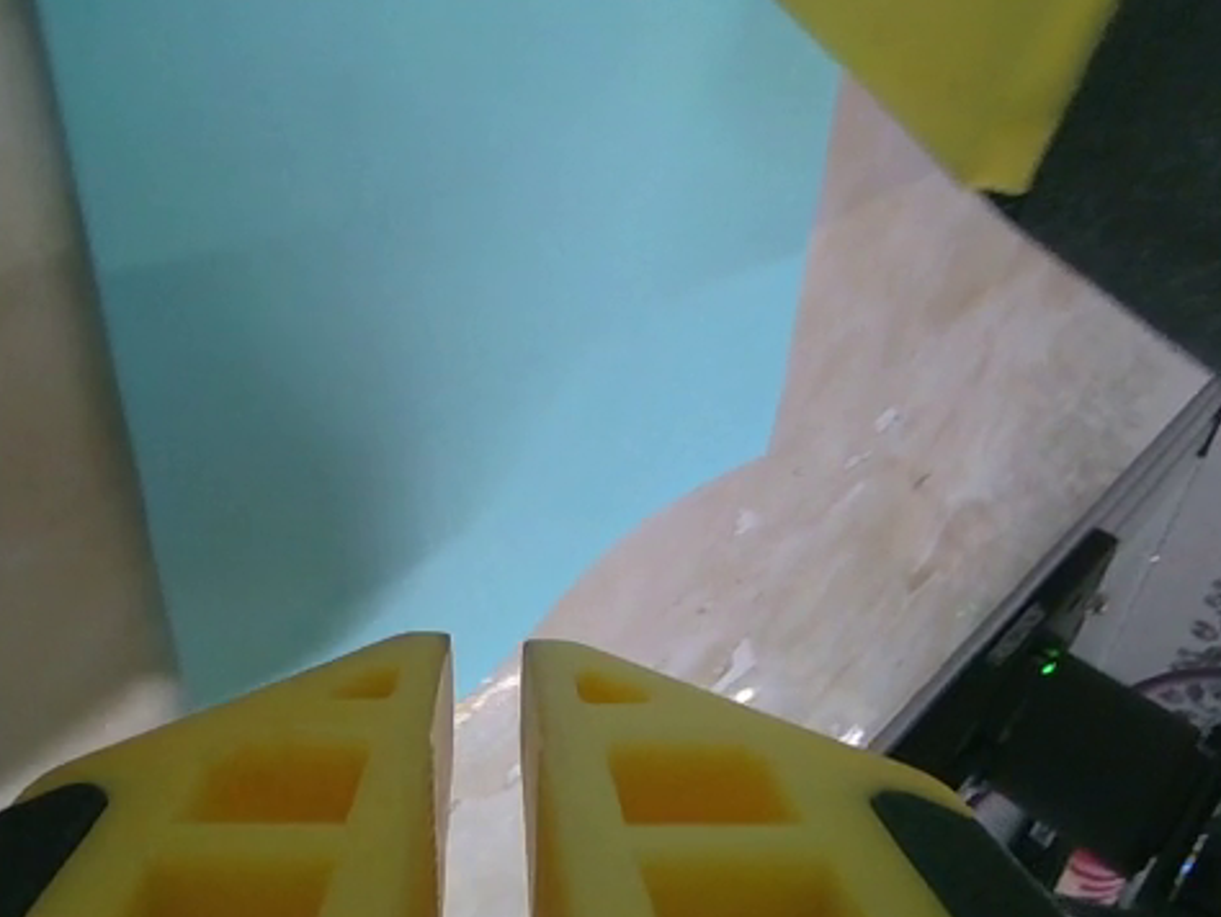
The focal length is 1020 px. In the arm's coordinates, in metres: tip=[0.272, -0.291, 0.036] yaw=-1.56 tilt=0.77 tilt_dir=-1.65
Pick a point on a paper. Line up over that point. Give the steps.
Paper: pixel (441, 94)
Where the gripper would land: (349, 572)
Gap right in the image: about 0.014 m
Gap up in the image: about 0.050 m
Image right, in the arm's axes = (cos(yaw), sin(yaw)) = (cos(-1.56), sin(-1.56)) = (0.011, -1.000)
Image up, in the arm's axes = (-sin(yaw), cos(yaw)) = (1.000, 0.011)
Move = gap right * image right + gap up * image up = 0.014 * (0.011, -1.000) + 0.050 * (1.000, 0.011) = (0.050, -0.013) m
New position = tip + move = (0.272, -0.291) + (0.050, -0.013) = (0.322, -0.304) m
Length of the move = sqrt(0.050^2 + (-0.013)^2) = 0.052 m
Already lined up (within 0.02 m)? 0.052 >= 0.02, so no
